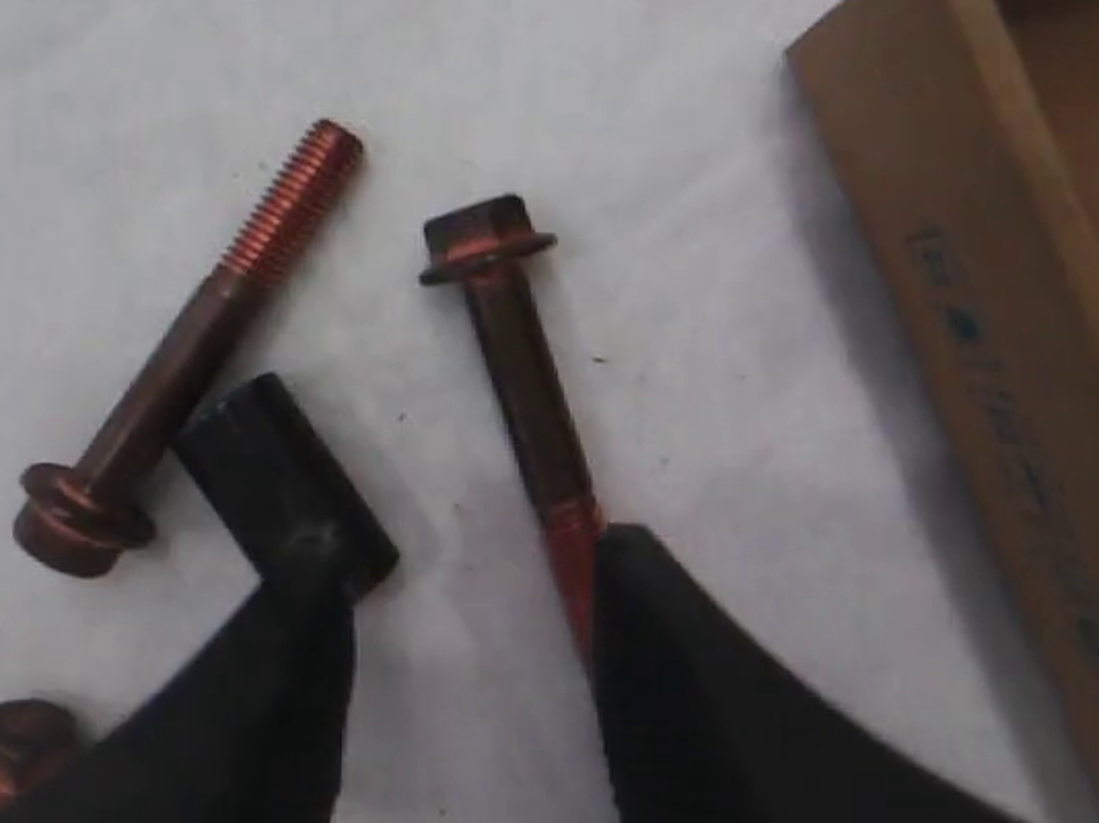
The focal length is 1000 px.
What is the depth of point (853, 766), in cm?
6.7
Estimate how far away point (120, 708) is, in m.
0.169
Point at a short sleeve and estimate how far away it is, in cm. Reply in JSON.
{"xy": [289, 492], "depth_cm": 14.9}
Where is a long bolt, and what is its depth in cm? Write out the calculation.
Pixel: (194, 352)
Edges: (42, 562), (337, 205)
Apparent size = √((337 − 42)² + (562 − 205)²) = 463 px
True size ≈ 7.0 cm
Distance from the camera = focal length × true size / apparent size = 1000 × 7.0 / 463 = 15.1 cm
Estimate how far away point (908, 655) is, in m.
0.168
